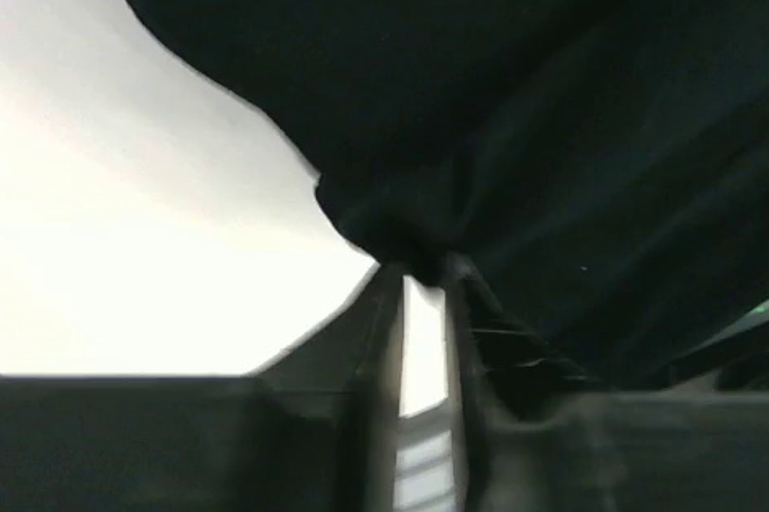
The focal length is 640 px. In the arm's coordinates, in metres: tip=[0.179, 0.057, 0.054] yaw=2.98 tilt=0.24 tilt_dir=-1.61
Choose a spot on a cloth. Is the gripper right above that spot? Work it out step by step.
Cloth: pixel (575, 76)
Going straight down, the gripper lands at: (428, 174)
Gap right in the picture ≈ 0.039 m
Gap up in the picture ≈ 0.028 m
Picture right, in the arm's axes = (cos(yaw), sin(yaw)) = (cos(2.98), sin(2.98)) = (-0.987, 0.161)
Picture up, in the arm's axes = (-sin(yaw), cos(yaw)) = (-0.161, -0.987)
Move = gap right × picture right + gap up × picture up = 0.039 × (-0.987, 0.161) + 0.028 × (-0.161, -0.987) = (-0.043, -0.021) m
Target = tip + move = (0.179, 0.057) + (-0.043, -0.021) = (0.136, 0.036) m
Distance to move = √((-0.043)² + (-0.021)²) = 0.048 m
Lined up (within 0.02 m)? 0.048 ≥ 0.02, so no
